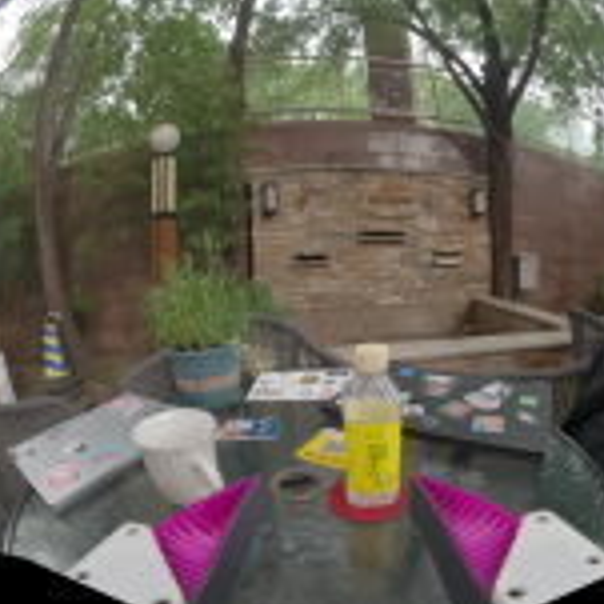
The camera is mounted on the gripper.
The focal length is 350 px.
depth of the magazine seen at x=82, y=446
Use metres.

0.36 m

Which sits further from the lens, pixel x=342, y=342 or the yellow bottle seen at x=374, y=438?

pixel x=342, y=342

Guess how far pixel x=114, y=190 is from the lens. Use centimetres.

279 cm

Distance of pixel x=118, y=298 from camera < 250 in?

yes

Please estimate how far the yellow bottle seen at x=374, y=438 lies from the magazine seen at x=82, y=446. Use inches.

15 in

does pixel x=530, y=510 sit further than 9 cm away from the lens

yes

